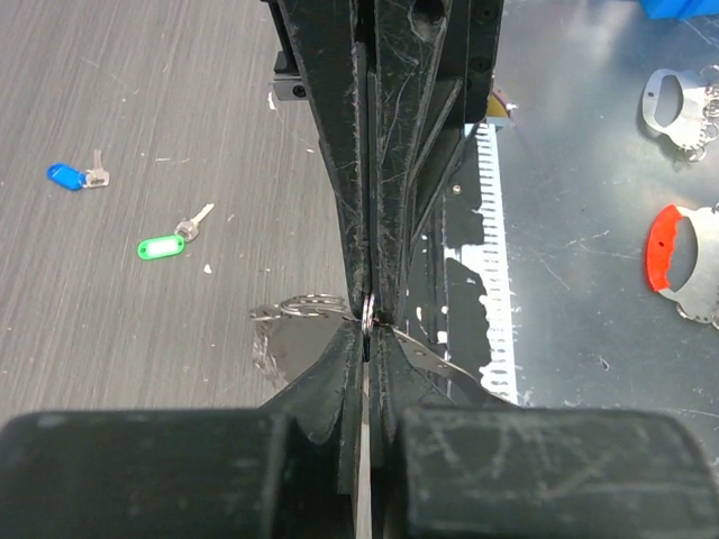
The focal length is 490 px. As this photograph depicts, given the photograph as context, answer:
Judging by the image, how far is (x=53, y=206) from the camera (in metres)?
0.54

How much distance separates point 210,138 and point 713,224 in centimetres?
59.7

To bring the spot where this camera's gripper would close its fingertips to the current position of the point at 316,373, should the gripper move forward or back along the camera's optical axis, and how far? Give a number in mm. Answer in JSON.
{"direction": "back", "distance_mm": 50}

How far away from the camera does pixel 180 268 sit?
20.20 inches

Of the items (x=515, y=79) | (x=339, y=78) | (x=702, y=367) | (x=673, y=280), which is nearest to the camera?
(x=339, y=78)

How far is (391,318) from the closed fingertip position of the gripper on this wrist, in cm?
1.5

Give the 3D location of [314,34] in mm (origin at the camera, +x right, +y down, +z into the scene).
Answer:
(-11, -57, 117)

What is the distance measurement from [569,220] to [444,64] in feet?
1.50

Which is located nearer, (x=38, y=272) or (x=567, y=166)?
(x=38, y=272)

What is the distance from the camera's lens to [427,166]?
0.16m

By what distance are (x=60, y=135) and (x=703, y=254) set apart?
0.75 metres

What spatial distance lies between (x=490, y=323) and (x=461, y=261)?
75mm

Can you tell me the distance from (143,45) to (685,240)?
0.71m

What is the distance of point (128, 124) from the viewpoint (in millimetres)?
584

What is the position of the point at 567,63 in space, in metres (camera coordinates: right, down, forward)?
(0.283, -0.280, 0.650)

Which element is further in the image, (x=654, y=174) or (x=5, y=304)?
(x=654, y=174)

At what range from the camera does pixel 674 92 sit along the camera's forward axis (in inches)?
24.87

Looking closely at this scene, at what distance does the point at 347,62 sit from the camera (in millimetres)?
119

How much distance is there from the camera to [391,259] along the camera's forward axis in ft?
0.43

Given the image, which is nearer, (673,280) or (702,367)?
(702,367)

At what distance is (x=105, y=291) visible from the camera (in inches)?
19.68

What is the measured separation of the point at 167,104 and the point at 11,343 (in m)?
0.32

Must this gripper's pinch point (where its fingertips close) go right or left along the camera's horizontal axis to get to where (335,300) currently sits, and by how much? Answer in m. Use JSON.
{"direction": "left", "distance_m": 0.026}

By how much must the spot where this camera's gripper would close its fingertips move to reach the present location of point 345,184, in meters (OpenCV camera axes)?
(-0.005, -0.041, -0.022)

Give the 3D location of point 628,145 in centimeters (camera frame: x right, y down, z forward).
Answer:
(33.7, -15.5, 59.7)

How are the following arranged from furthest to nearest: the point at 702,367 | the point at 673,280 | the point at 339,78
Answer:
the point at 673,280 → the point at 702,367 → the point at 339,78

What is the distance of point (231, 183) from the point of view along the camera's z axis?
1.823ft
